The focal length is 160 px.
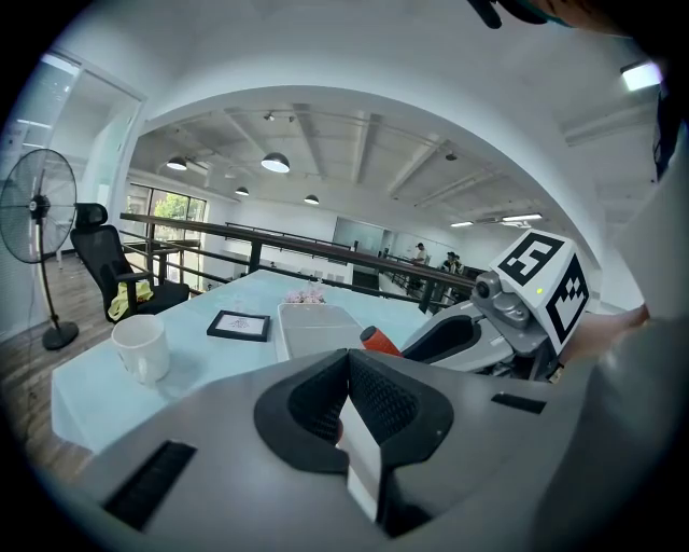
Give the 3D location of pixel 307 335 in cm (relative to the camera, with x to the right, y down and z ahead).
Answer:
(-8.0, 13.2, 32.3)

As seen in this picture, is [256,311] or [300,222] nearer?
[256,311]

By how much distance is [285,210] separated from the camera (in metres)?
5.790

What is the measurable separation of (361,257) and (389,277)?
4.857 m

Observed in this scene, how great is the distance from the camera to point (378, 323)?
66.2 centimetres

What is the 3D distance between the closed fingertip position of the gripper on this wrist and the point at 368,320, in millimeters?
586

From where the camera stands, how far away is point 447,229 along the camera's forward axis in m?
5.896

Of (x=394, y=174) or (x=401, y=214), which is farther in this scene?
(x=401, y=214)

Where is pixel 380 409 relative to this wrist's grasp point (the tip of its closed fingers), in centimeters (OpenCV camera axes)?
(1.1, 1.9, -4.0)

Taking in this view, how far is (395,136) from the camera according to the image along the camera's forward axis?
3.117 meters

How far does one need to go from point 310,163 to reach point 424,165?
3.746 meters

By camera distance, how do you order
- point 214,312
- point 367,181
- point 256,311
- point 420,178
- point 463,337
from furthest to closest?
point 367,181 > point 420,178 > point 256,311 > point 214,312 > point 463,337

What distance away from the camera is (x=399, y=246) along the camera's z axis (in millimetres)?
5903

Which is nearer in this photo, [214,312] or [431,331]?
[431,331]

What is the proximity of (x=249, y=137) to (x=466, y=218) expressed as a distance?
772.4 cm

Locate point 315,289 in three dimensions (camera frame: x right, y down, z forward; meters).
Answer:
(-0.109, 0.061, 0.591)

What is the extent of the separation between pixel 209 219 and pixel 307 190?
4025 millimetres

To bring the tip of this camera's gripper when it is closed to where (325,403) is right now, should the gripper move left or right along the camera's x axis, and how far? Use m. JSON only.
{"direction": "left", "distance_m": 0.019}

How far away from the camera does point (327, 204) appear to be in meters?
5.791

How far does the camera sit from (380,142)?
350.9 centimetres

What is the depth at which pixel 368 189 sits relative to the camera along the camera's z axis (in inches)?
226.09

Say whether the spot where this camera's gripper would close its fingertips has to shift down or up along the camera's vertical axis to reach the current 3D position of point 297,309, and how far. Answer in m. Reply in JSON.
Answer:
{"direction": "down", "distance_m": 0.045}

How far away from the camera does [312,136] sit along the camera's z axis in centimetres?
371.0

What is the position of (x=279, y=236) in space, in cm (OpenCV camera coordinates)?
(-46.1, -25.4, 107.4)

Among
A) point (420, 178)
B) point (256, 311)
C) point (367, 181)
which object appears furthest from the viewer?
point (367, 181)

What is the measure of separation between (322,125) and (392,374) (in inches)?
193.19

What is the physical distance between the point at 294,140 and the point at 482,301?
553.7 centimetres
